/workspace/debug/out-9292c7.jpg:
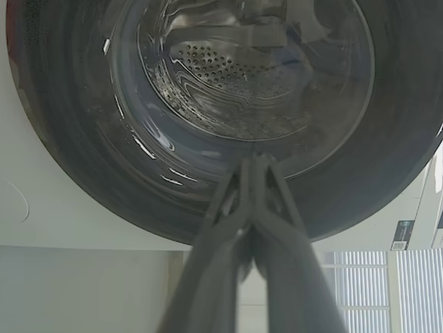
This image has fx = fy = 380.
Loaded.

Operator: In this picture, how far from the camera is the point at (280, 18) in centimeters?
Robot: 42.4
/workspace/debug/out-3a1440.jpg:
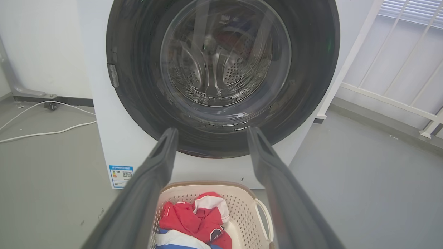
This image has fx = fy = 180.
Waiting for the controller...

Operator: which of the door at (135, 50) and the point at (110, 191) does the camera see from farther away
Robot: point at (110, 191)
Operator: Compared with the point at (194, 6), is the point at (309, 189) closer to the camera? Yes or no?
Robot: no
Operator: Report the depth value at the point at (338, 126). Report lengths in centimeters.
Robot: 137.6
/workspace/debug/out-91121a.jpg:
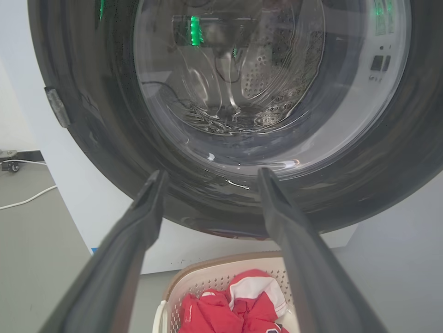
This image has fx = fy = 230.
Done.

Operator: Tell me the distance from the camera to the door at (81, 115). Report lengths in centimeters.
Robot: 26.4
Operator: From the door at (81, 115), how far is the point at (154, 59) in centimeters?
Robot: 11.4
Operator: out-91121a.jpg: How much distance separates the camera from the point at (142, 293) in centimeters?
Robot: 51.6
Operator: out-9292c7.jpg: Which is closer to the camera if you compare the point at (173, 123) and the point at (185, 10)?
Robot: point at (185, 10)
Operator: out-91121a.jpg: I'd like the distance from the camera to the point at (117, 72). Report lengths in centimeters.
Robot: 26.3
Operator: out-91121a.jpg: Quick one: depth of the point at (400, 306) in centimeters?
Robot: 50.2
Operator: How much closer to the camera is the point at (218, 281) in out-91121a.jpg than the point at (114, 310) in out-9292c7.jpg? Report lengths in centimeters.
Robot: 84.7
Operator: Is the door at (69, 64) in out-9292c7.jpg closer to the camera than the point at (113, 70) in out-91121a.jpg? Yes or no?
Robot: no
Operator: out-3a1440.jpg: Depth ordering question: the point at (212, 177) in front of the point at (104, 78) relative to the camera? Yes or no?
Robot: no
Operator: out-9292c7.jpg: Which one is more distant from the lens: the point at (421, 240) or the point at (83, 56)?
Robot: point at (421, 240)
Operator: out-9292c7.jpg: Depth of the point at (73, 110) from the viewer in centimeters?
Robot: 45.2
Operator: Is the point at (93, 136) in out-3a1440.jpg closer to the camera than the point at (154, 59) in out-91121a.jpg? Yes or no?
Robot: no
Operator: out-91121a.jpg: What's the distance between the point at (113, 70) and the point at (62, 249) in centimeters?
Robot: 57.7
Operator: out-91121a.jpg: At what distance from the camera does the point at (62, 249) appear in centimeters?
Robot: 61.5
